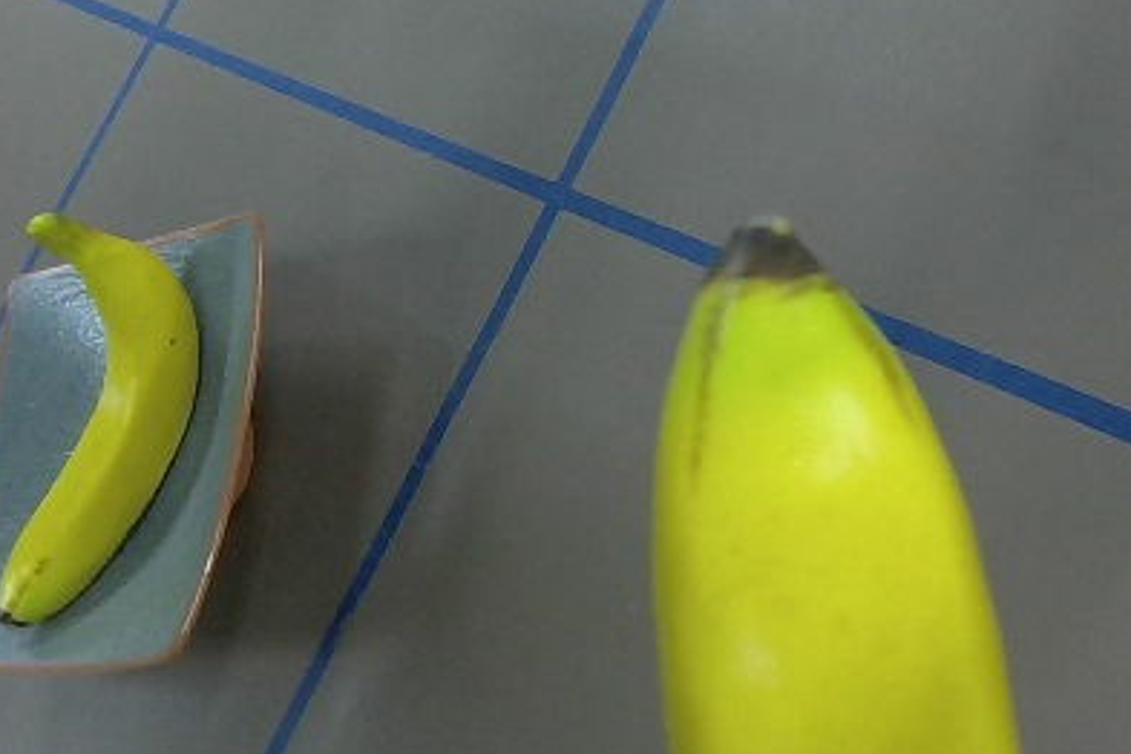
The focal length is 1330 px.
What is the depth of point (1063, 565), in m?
0.434
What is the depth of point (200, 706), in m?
0.627
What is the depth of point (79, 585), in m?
0.631
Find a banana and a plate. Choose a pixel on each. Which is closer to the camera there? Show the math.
Banana: at (841, 718), depth ≈ 12.6 cm
Plate: at (136, 614), depth ≈ 59.7 cm
Depths: 12.6 < 59.7
Answer: banana
